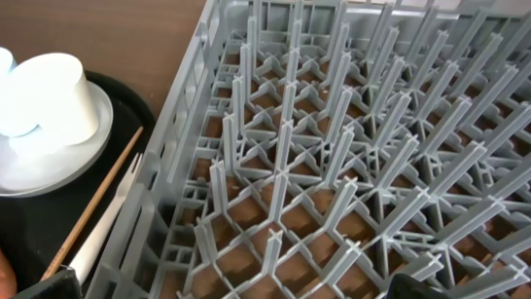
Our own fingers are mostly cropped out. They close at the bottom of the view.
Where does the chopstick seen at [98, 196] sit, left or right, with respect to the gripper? left
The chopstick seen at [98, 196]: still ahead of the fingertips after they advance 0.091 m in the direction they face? Yes.
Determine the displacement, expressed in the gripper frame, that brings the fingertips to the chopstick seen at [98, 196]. Left by 0.143 m, down by 0.093 m, forward by 0.227 m.
